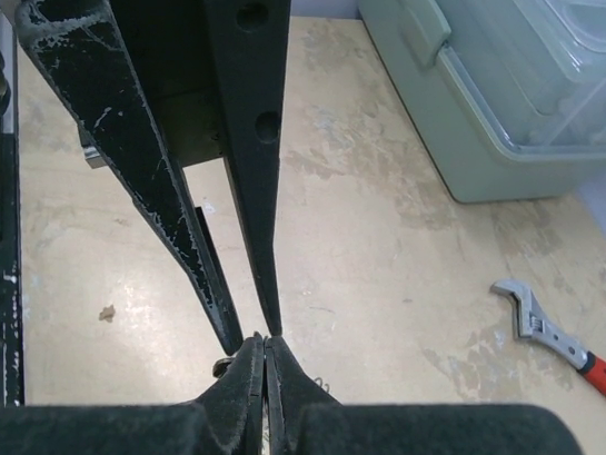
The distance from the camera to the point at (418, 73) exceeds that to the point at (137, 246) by 18.1cm.
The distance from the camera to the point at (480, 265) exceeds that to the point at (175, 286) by 12.6cm.
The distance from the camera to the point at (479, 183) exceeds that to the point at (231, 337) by 41.0cm.
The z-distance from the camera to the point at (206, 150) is 17.8cm.
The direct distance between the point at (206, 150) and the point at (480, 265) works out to 47.1cm.
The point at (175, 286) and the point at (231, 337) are 29.8cm apart.
